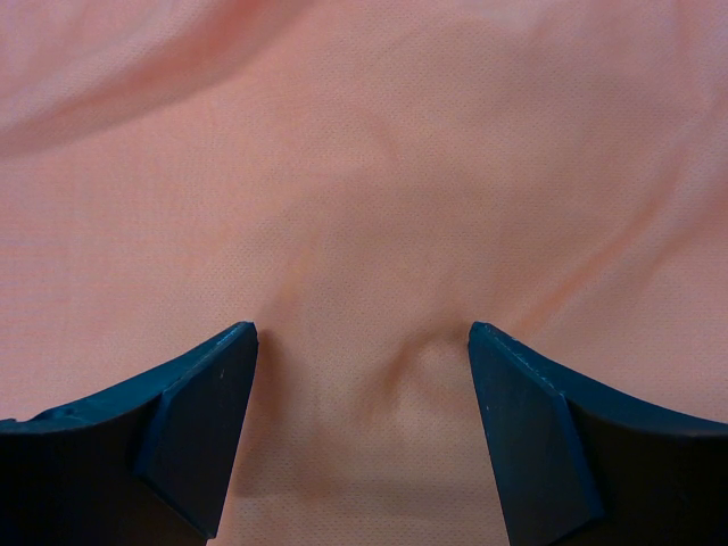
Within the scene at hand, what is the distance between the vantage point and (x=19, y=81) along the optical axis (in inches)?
7.12

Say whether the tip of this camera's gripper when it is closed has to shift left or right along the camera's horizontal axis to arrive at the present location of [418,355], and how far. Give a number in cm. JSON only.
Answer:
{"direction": "right", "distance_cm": 1.9}

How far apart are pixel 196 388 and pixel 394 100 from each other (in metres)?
0.120

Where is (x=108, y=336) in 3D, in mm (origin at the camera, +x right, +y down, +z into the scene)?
(-91, 24, 162)

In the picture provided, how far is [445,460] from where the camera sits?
0.474 feet

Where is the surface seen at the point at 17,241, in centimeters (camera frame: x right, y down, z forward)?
(-13.2, -1.1, 17.1)

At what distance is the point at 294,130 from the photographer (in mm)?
166

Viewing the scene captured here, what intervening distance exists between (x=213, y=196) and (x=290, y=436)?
90 millimetres

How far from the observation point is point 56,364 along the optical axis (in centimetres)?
16.2

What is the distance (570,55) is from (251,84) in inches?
4.64

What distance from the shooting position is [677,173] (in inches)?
5.93

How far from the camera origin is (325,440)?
14.9cm

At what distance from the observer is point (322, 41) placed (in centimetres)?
17.0

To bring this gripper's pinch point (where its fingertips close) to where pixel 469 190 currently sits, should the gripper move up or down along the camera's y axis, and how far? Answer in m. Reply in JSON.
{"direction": "up", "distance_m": 0.049}

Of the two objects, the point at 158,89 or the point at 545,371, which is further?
the point at 158,89

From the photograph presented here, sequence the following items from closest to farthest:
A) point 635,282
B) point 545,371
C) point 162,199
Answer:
point 545,371
point 635,282
point 162,199

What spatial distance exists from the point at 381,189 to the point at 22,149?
14.4 centimetres

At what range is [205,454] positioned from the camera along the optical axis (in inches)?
4.11

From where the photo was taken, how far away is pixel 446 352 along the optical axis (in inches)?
5.88

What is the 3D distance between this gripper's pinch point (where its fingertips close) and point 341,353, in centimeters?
1.0

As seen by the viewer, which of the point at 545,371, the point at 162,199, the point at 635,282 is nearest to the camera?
the point at 545,371

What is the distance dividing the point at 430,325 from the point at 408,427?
1.34 inches

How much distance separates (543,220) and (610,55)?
0.066 m

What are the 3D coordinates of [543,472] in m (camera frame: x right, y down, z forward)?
(0.036, 0.039, 0.087)

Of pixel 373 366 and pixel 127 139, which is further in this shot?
pixel 127 139

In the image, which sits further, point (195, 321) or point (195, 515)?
point (195, 321)

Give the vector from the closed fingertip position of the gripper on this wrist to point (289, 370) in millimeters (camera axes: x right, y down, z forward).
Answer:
(-24, 13, 4)
